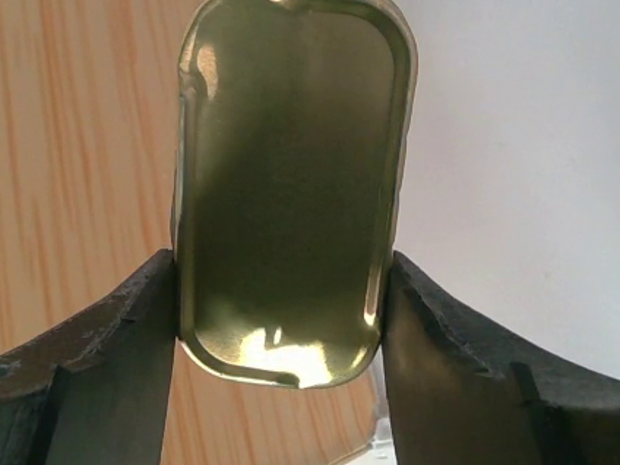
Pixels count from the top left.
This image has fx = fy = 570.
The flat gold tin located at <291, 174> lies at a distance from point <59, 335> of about 5.6 centimetres.
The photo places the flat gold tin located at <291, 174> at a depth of 12.3 centimetres.
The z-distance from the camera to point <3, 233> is 24.3 centimetres.
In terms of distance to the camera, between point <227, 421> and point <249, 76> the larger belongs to point <227, 421>.
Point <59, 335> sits 9.0 centimetres from the camera.
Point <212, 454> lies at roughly 29.6 centimetres from the camera.
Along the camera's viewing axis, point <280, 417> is 34.3 centimetres out.
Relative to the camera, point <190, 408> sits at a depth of 29.4 centimetres.
